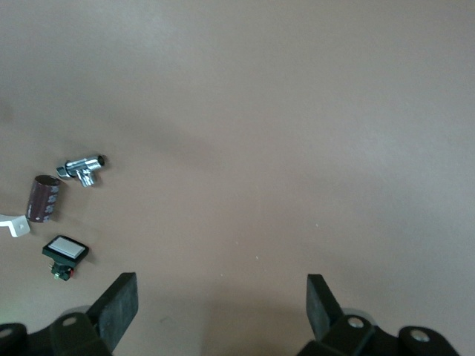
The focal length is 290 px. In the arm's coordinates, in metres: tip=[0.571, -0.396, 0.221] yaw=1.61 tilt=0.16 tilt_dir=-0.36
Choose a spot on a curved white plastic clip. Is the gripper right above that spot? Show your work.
Curved white plastic clip: pixel (18, 226)
Spot straight below the gripper: (242, 188)
Gap right in the image ≈ -0.320 m
Gap up in the image ≈ -0.052 m
Image right, in the arm's axes = (cos(yaw), sin(yaw)) = (cos(1.61), sin(1.61)) = (-0.039, 0.999)
Image up, in the arm's axes = (-sin(yaw), cos(yaw)) = (-0.999, -0.039)
Move = gap right · image right + gap up · image up = -0.320 · (-0.039, 0.999) + (-0.052) · (-0.999, -0.039) = (0.064, -0.318) m
New position = tip + move = (0.571, -0.396) + (0.064, -0.318) = (0.635, -0.714) m
Distance to move = √(0.064² + (-0.318)²) = 0.324 m
Lined up (within 0.02 m)? 0.324 ≥ 0.02, so no
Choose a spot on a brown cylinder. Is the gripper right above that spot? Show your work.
Brown cylinder: pixel (43, 196)
Spot straight below the gripper: (242, 188)
Gap right in the image ≈ -0.267 m
Gap up in the image ≈ -0.005 m
Image right, in the arm's axes = (cos(yaw), sin(yaw)) = (cos(1.61), sin(1.61)) = (-0.039, 0.999)
Image up, in the arm's axes = (-sin(yaw), cos(yaw)) = (-0.999, -0.039)
Move = gap right · image right + gap up · image up = -0.267 · (-0.039, 0.999) + (-0.005) · (-0.999, -0.039) = (0.015, -0.267) m
New position = tip + move = (0.571, -0.396) + (0.015, -0.267) = (0.586, -0.663) m
Distance to move = √(0.015² + (-0.267)²) = 0.267 m
Lined up (within 0.02 m)? 0.267 ≥ 0.02, so no
